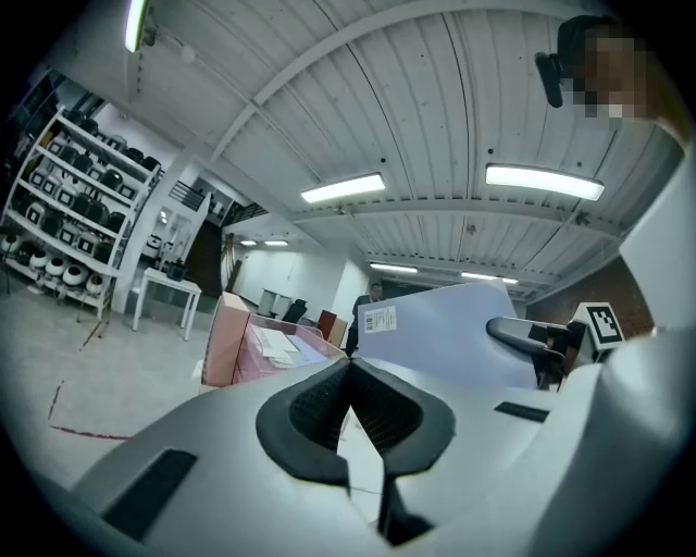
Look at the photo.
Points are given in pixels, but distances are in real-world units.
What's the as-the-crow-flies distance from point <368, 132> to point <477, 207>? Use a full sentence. Point <368, 132> and point <477, 207> are 162 cm apart.
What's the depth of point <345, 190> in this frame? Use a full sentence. The estimated depth of point <345, 190> from the camera is 185 cm.
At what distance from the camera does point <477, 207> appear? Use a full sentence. Seen from the camera, point <477, 207> lies at a depth of 169 cm.
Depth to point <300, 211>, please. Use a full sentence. Seen from the camera, point <300, 211> lies at a depth of 348 cm.
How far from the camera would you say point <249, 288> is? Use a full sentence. Point <249, 288> appears at a camera distance of 547 cm.
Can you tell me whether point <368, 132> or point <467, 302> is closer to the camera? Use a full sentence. Comparing point <368, 132> and point <467, 302>, the smaller distance from the camera belongs to point <467, 302>.
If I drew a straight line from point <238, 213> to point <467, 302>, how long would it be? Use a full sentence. The straight-line distance between point <238, 213> and point <467, 302> is 709 cm.
